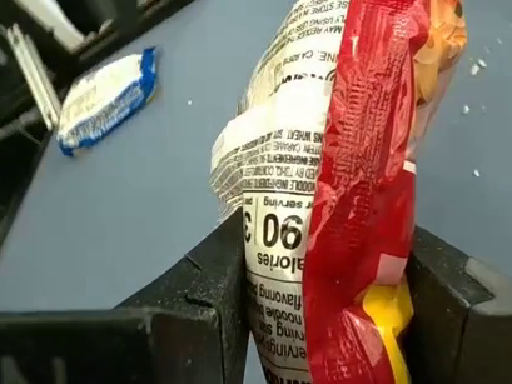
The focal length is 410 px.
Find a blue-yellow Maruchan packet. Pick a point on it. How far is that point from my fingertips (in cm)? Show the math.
Where the fingertips would meet: pixel (324, 229), depth ≈ 10.9 cm
Blue-yellow Maruchan packet: pixel (109, 94), depth ≈ 43.3 cm
Forward = object depth − fingertip depth = 43.3 − 10.9 = 32.4 cm
Right of the fingertips ≈ -19.8 cm
Down from the fingertips ≈ -8.9 cm
Straight-line distance = √(forward² + right² + down²) = √(32.4² + (-19.8)² + (-8.9)²) = 39.0 cm
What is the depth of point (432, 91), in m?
0.076
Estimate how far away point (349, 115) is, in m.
0.069
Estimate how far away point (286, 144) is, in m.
0.075
